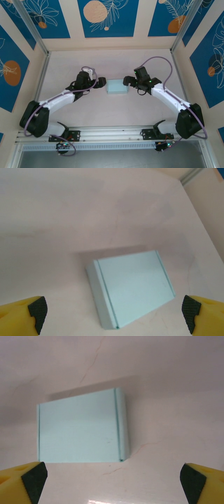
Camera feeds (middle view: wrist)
Prompt: How far is the box at pixel column 131, row 286 beyond where the jaws currently end, along the gripper axis? No need to be exact. Answer in a sentence.
Response: Measured along the approach axis, the fingertips are short of the box at pixel column 131, row 286 by 11 cm.

Prompt: Is it a move to the right to line the TCP up with the box at pixel column 131, row 286?
Response: Yes.

